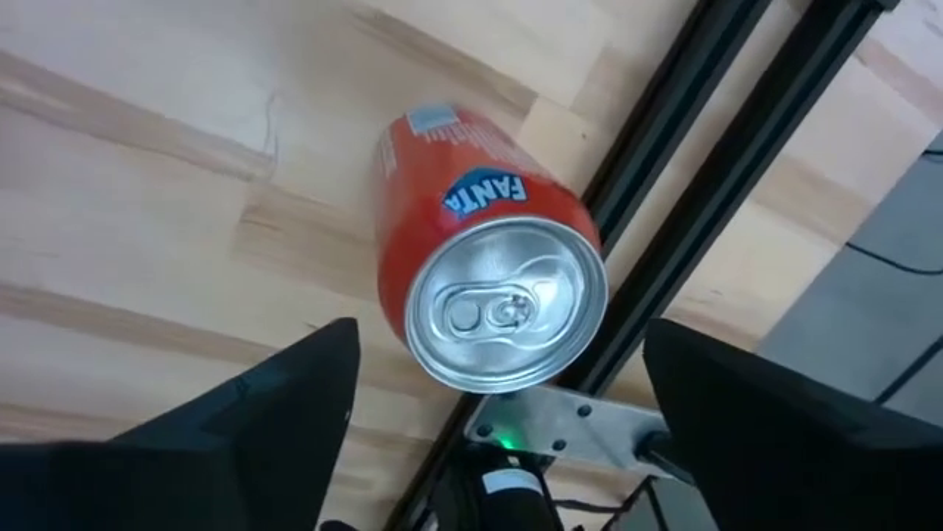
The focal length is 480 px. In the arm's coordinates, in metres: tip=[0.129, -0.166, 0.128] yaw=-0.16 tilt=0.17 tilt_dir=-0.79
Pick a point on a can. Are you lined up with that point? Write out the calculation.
Can: pixel (492, 270)
Where the gripper would land: (498, 295)
Offset right in the image ≈ -0.001 m
Offset up in the image ≈ 0.007 m
Image right, in the arm's axes = (cos(yaw), sin(yaw)) = (cos(-0.16), sin(-0.16)) = (0.987, -0.159)
Image up, in the arm's axes = (-sin(yaw), cos(yaw)) = (0.159, 0.987)
Move = offset right × image right + offset up × image up = -0.001 × (0.987, -0.159) + 0.007 × (0.159, 0.987) = (0.000, 0.007) m
Target = tip + move = (0.129, -0.166) + (0.000, 0.007) = (0.129, -0.159) m
Distance to move = √(0.000² + 0.007²) = 0.007 m
Lined up (within 0.02 m)? 0.007 < 0.02, so yes
